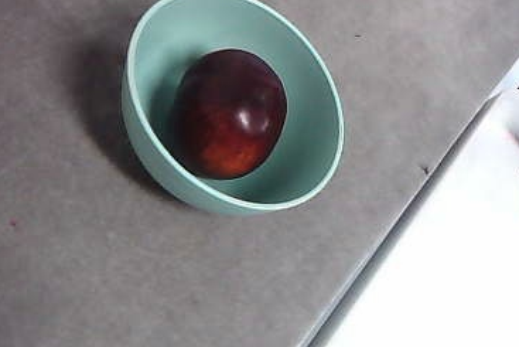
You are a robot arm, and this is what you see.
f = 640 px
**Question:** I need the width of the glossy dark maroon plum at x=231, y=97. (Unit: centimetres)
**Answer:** 5.7 cm

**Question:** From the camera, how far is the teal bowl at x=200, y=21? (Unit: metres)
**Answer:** 0.344 m

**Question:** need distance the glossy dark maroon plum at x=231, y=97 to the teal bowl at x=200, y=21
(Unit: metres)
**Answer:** 0.060 m

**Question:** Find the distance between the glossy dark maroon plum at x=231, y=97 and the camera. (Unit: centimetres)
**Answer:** 31.1 cm

